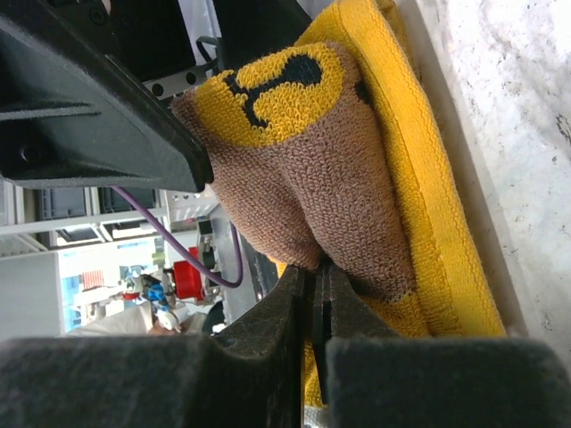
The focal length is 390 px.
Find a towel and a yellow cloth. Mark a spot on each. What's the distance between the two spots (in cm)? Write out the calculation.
Towel: at (312, 122), depth ≈ 11.2 cm
Yellow cloth: at (359, 22), depth ≈ 11.8 cm
Gap across the image ≈ 3.5 cm
Depth gap = 11.8 - 11.2 = 0.6 cm
Total distance = sqrt(gap across the image^2 + depth gap^2) = sqrt(3.5^2 + 0.6^2) = 3.6 cm
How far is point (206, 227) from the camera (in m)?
0.852
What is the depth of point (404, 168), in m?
0.116
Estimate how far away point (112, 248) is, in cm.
226.1
